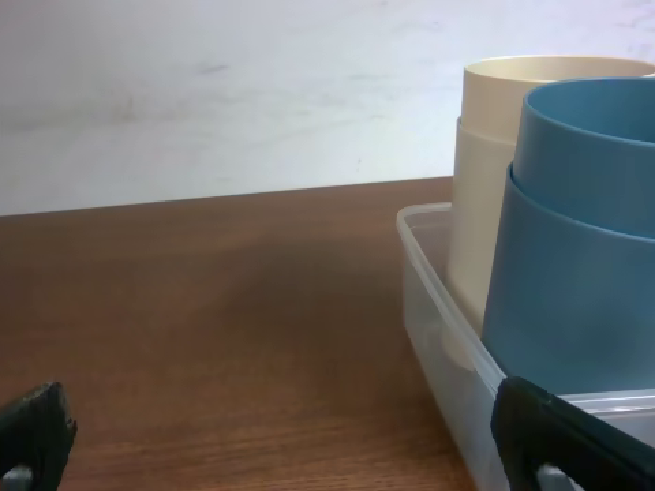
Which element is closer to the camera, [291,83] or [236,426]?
[236,426]

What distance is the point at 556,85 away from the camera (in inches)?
7.71

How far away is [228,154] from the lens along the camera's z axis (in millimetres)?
595

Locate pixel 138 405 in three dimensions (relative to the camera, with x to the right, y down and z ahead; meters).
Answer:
(-0.135, 0.114, 0.304)

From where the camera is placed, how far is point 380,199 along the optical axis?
23.25 inches

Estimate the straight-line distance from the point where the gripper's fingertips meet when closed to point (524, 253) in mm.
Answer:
131

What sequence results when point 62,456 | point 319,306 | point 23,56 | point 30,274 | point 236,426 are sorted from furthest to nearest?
point 23,56 > point 30,274 > point 319,306 > point 236,426 > point 62,456

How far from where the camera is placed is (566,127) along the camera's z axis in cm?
15.5

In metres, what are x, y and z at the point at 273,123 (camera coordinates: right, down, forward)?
(-0.072, -0.162, 0.583)

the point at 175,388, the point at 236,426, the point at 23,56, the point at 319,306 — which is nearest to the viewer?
the point at 236,426

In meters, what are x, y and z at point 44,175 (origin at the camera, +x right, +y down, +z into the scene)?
(-0.386, -0.096, 0.568)

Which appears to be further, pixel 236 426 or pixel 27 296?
pixel 27 296

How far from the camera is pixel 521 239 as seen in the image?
0.612ft

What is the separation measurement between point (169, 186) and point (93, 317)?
259 mm

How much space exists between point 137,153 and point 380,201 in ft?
1.082

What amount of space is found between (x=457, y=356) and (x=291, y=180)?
17.05 inches

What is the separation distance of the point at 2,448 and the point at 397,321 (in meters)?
0.333

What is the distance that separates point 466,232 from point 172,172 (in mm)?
442

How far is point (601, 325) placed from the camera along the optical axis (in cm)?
17.4

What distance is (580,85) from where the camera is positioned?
20.0 cm

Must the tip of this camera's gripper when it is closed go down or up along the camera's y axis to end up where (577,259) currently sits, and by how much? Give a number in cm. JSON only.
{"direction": "up", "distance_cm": 2.9}

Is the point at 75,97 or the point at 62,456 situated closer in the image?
the point at 62,456

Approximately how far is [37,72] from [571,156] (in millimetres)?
590

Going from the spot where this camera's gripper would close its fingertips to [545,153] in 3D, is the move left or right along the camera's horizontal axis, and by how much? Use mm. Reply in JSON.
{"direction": "right", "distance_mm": 87}

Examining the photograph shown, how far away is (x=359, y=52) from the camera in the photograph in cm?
55.7

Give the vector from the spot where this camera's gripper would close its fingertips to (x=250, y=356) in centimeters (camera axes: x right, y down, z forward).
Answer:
(-5.2, 5.4, 25.1)

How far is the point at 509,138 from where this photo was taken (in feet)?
0.767
